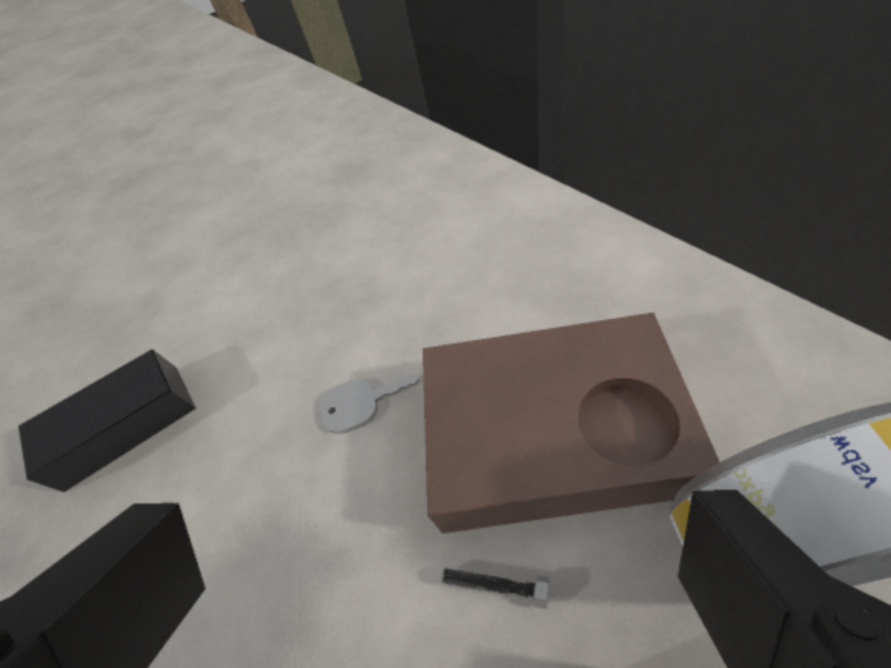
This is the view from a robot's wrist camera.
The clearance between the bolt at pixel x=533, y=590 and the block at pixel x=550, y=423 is 14 mm.
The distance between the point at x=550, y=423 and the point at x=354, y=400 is 104 mm.
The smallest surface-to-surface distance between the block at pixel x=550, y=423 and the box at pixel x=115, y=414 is 130 mm.
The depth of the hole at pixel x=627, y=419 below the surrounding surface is 9 mm.
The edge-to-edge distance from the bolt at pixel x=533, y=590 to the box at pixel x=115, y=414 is 162 mm.
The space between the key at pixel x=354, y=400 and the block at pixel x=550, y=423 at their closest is 8 mm.
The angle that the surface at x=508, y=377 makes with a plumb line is 90°.
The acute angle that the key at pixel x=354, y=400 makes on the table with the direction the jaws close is 21°.
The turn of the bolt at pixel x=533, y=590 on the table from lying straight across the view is 12°.
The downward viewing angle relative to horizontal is 50°.
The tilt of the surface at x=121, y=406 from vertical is 90°.
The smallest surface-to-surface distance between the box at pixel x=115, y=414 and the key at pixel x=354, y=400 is 71 mm.
